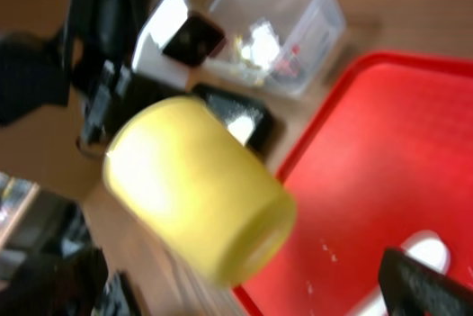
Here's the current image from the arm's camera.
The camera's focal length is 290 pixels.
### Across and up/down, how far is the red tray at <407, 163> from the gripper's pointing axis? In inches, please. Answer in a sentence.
The alignment correction needed for the red tray at <407, 163> in the gripper's frame is 7.7 inches right and 3.2 inches down.

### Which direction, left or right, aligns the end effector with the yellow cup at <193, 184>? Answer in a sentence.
To grasp the yellow cup at <193, 184>, the jaws have to slide left.

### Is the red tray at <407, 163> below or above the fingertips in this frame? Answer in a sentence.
The red tray at <407, 163> appears above the fingertips in the frame.

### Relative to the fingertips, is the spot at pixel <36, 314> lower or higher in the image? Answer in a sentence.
The spot at pixel <36, 314> is lower in the image.

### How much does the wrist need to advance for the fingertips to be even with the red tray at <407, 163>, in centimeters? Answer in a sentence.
Along where the gripper points, the separation between its tips and the red tray at <407, 163> is 23.5 centimeters.

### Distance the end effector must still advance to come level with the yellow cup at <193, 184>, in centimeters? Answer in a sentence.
Depth-wise, along the approach, the yellow cup at <193, 184> lies in front of the fingers by 4.1 centimeters.

